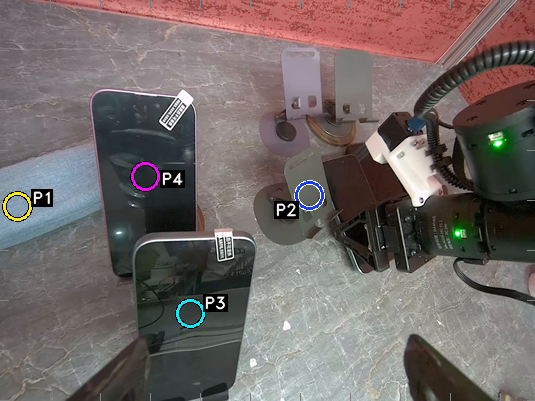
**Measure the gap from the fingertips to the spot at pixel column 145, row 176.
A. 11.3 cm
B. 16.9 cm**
B

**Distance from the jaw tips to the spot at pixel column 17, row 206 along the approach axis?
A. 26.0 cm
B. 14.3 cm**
B

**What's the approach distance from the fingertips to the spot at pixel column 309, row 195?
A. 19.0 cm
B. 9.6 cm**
A

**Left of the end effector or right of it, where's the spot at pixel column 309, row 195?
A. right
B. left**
A

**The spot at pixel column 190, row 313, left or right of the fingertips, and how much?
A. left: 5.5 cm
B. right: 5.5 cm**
A

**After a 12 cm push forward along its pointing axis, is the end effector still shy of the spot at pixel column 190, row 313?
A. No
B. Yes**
A

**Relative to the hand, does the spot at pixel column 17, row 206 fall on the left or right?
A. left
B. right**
A

